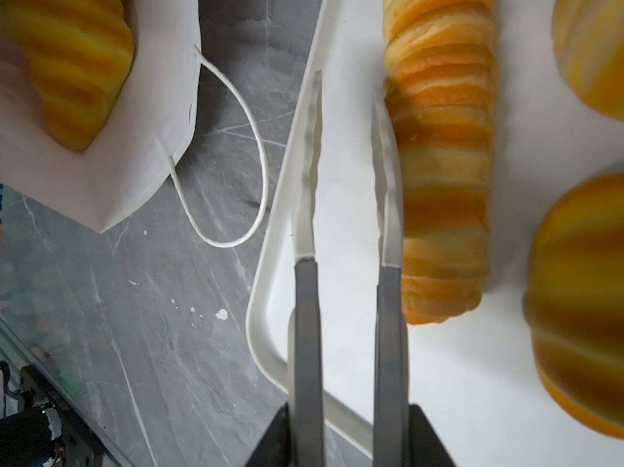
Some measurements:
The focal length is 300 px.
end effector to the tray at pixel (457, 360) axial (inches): 2.2
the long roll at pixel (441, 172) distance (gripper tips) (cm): 9.4
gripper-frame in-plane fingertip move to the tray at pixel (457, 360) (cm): 5.9 right, then 3.5 down
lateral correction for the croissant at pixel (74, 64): left
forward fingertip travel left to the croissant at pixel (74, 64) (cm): 19.6
